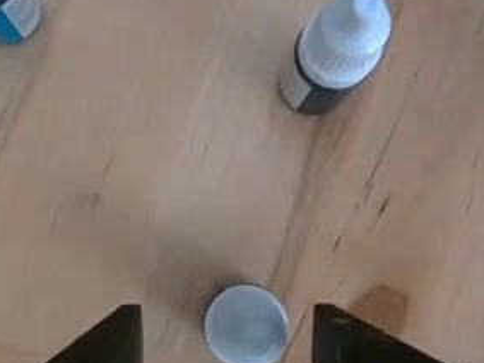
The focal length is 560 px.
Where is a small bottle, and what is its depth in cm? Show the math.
Location: (344, 35)
Edge pixels: (309, 23), (363, 77)
Size in pixels = sqrt((363 - 309)**2 + (77 - 23)**2) = 76 px
Actual size ~ 1.6 cm
Depth = focal length * actual size / size in pixels = 560 * 1.6 / 76 = 11.8 cm
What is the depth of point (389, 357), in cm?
8.0
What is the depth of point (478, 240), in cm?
14.9
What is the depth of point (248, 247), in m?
0.15
